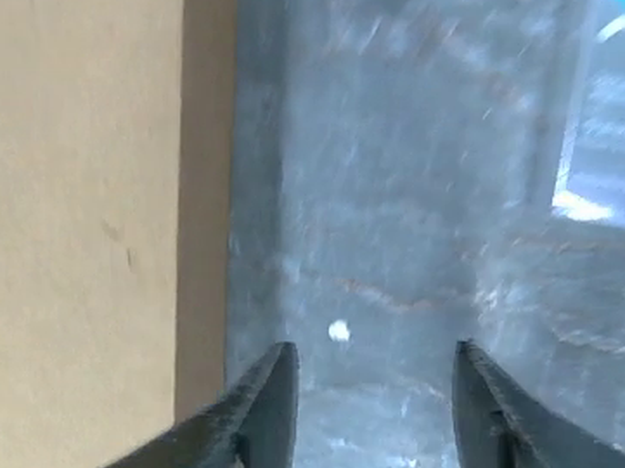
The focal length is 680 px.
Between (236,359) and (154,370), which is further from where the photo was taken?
(236,359)

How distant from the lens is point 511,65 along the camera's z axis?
0.715ft

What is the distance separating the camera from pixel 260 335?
0.237m

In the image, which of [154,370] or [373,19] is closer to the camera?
[154,370]

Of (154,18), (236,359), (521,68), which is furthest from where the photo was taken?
(236,359)

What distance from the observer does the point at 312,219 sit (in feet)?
0.758

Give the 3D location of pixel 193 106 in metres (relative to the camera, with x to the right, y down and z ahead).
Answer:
(-0.032, -0.034, 0.191)

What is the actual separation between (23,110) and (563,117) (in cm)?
16.0

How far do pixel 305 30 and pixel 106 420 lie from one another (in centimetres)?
13.5

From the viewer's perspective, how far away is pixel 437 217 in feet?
0.739

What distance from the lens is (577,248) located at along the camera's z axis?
0.219m

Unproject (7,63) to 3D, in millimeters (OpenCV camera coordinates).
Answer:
(-78, -44, 187)

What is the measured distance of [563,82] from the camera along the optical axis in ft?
0.708

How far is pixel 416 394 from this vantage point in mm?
231

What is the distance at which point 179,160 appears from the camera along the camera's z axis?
18.2 centimetres

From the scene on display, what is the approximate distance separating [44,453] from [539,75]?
0.188m

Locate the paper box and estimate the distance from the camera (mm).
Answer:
[7,158], 189 mm

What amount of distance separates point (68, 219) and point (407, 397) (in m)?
0.123
